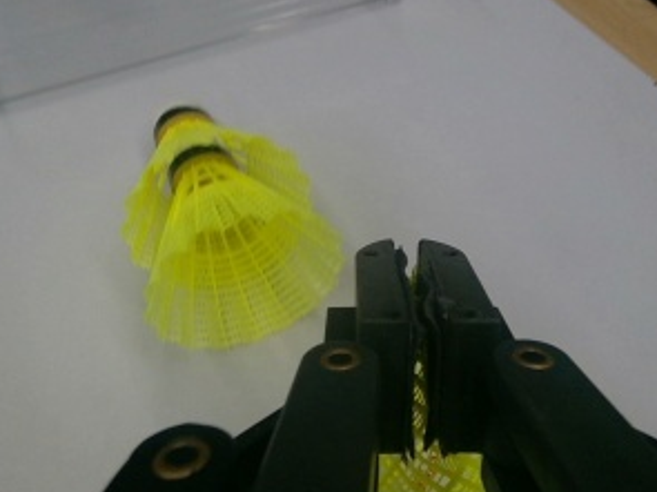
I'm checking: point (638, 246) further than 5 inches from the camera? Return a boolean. true
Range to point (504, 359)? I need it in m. About 0.069 metres.
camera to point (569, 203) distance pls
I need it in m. Looks like 0.220 metres.
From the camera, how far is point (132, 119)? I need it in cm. It's 23.5 centimetres away.
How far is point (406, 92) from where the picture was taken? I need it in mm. Approximately 251 millimetres.
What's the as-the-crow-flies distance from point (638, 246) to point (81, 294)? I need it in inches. About 9.3 inches apart.
